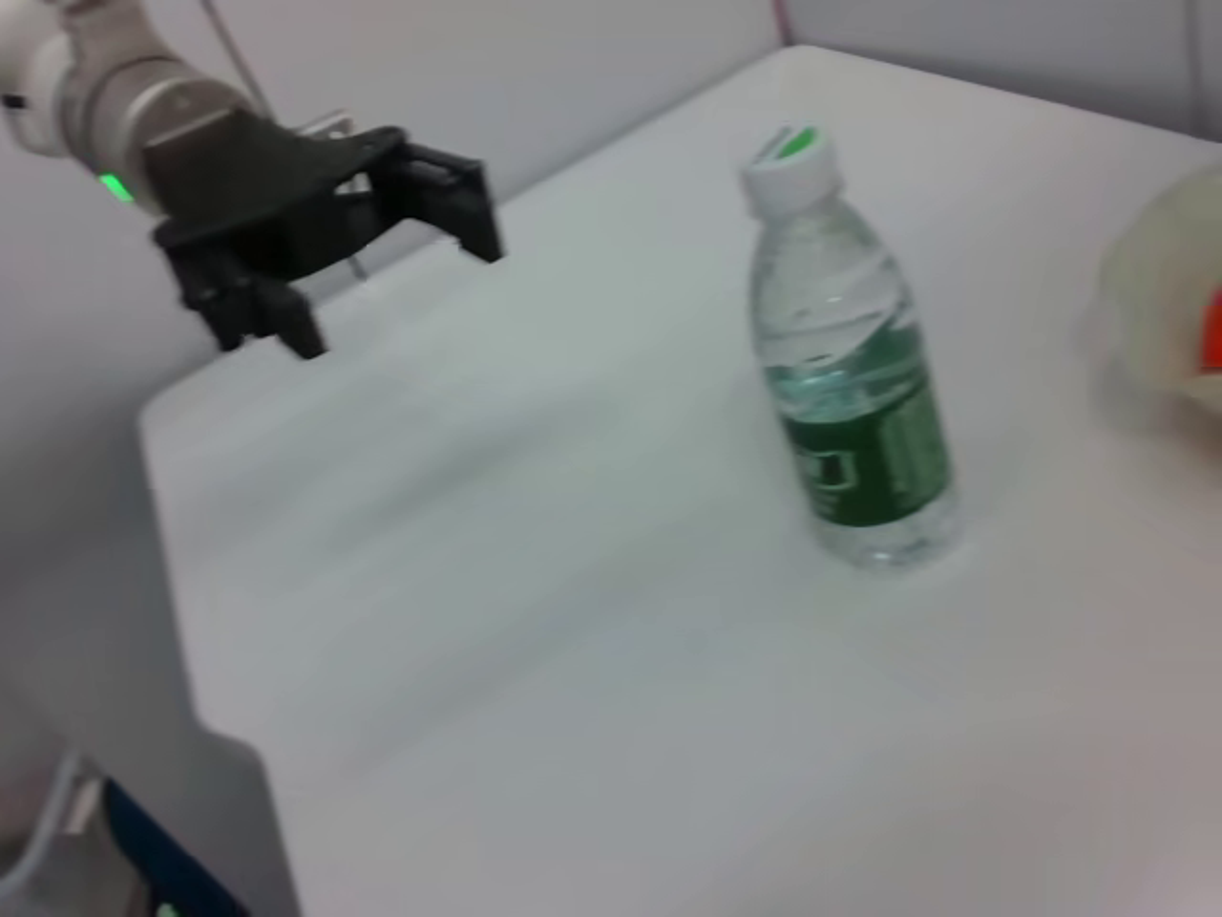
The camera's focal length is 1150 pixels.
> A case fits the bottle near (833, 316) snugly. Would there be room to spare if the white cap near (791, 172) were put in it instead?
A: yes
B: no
A
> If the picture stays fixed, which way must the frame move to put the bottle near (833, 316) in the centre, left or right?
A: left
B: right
B
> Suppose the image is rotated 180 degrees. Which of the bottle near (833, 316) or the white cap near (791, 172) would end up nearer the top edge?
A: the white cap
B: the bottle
B
